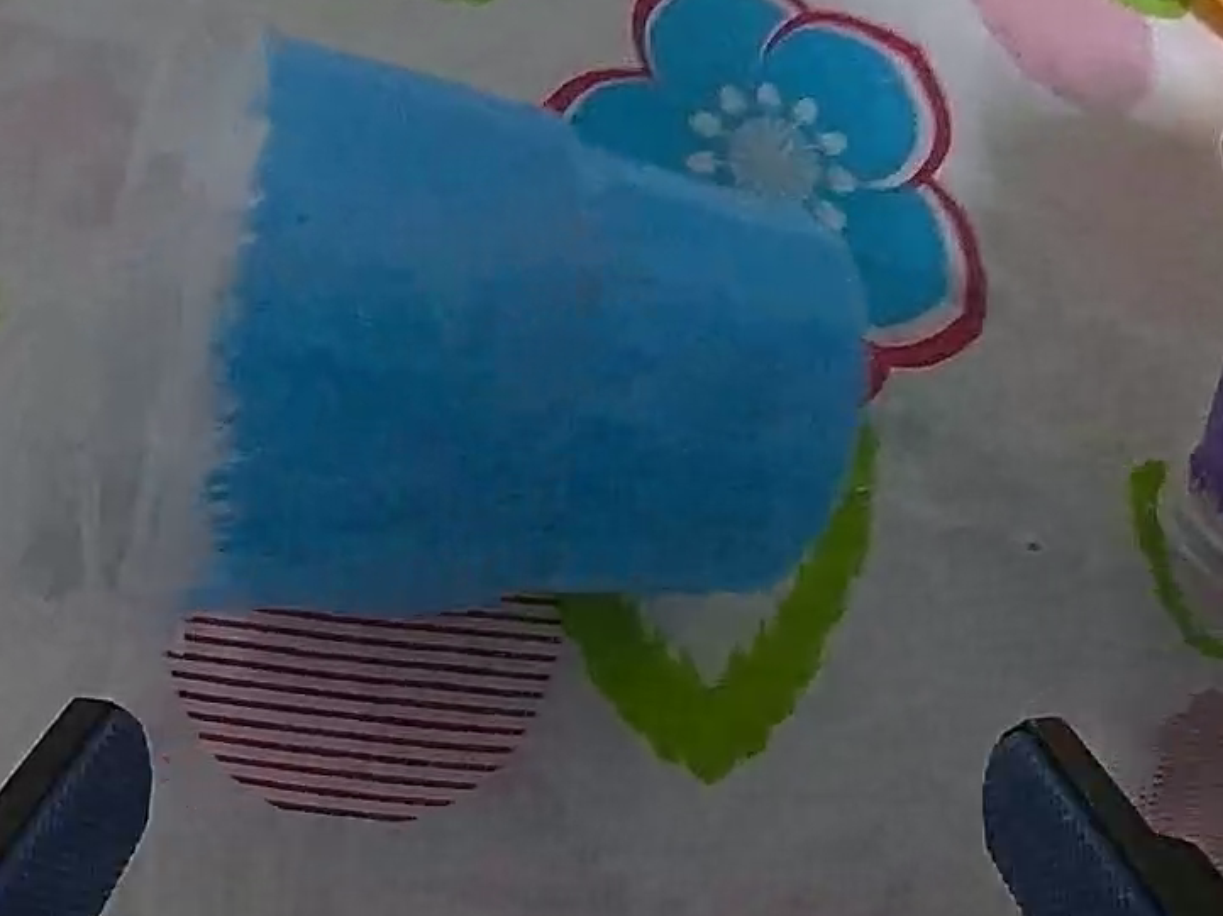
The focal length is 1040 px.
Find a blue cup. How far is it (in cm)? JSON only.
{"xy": [534, 368], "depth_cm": 9.8}
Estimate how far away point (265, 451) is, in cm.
9.0
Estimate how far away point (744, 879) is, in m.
0.142
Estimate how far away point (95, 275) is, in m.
0.154
